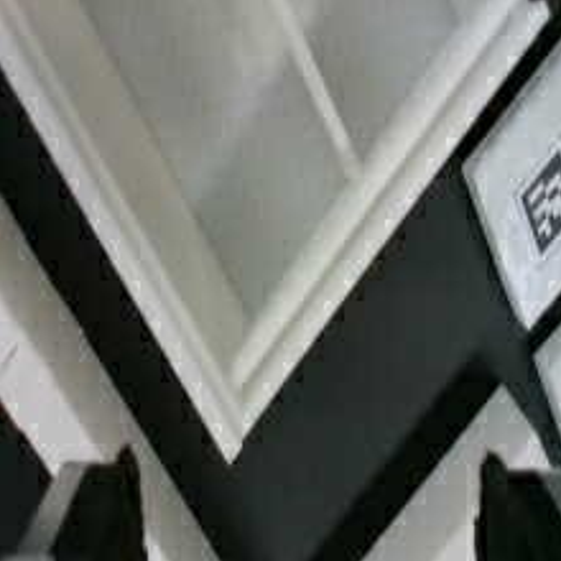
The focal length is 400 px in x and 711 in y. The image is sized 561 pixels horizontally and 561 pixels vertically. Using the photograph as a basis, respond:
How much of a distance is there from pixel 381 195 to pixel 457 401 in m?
0.106

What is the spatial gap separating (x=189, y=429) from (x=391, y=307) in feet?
0.356

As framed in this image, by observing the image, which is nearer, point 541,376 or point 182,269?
point 182,269

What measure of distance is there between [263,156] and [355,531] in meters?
0.126

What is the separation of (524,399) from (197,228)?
0.177 metres

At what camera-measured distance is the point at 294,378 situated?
0.206 meters

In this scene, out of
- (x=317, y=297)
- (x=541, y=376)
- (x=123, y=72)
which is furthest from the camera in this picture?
(x=541, y=376)

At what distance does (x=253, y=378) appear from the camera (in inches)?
5.85

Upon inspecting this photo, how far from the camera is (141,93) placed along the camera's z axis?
18.1 centimetres

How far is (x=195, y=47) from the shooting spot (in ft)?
0.585

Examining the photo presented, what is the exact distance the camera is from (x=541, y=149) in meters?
0.179

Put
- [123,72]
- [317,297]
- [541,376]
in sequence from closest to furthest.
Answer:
[317,297] → [123,72] → [541,376]

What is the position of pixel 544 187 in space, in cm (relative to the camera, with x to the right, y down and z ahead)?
(12.0, -2.4, 18.2)

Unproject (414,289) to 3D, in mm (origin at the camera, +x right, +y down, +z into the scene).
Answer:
(67, 3, 200)

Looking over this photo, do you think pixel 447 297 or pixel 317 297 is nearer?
pixel 317 297

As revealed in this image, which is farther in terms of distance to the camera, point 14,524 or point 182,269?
point 14,524

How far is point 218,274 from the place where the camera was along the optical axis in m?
0.188

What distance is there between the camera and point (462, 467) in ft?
0.668

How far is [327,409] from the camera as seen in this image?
8.24 inches

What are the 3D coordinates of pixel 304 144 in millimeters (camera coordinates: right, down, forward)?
(11, -36, 186)

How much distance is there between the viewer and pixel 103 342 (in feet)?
0.654

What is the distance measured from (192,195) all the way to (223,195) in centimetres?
1.4

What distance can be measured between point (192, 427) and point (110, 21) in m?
0.114
